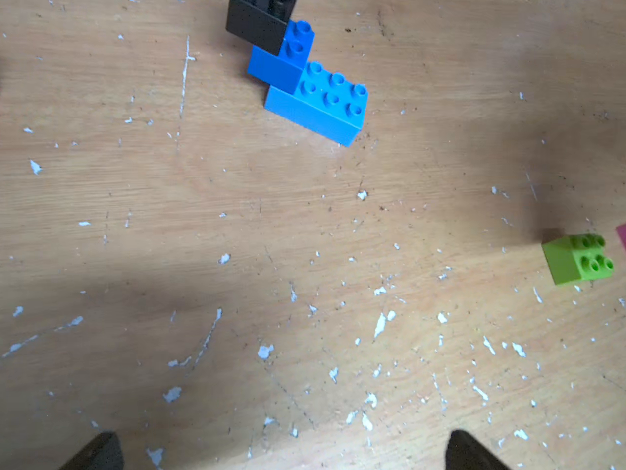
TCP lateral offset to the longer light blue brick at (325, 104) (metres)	right 0.032
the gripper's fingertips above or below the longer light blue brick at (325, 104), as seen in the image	below
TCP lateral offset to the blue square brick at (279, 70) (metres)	right 0.003
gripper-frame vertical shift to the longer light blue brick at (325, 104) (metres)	up 0.074
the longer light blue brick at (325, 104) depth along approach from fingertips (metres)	0.167
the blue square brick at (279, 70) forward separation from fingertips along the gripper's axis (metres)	0.157
